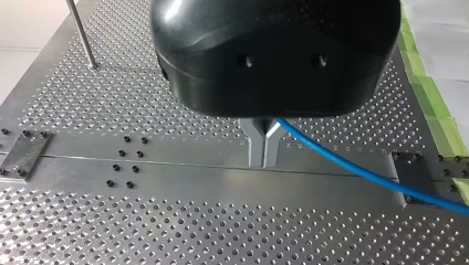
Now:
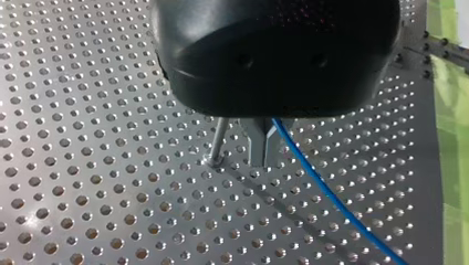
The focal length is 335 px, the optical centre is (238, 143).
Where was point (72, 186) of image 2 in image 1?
out of view
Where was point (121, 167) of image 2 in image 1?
out of view
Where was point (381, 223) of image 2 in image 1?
out of view
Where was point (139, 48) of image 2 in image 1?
out of view
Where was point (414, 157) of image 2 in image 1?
out of view
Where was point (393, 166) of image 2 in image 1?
out of view
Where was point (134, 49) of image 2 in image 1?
out of view
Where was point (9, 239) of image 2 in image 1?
out of view
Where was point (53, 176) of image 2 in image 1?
out of view
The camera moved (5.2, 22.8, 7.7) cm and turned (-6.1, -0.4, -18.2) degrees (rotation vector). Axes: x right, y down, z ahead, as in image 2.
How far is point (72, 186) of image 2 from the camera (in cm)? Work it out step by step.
Same point in image 1: out of view, so can't triangulate
Depth by eye ~ 26.9 cm
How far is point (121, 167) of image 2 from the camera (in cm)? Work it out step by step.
Same point in image 1: out of view, so can't triangulate
Depth by eye ~ 28.5 cm
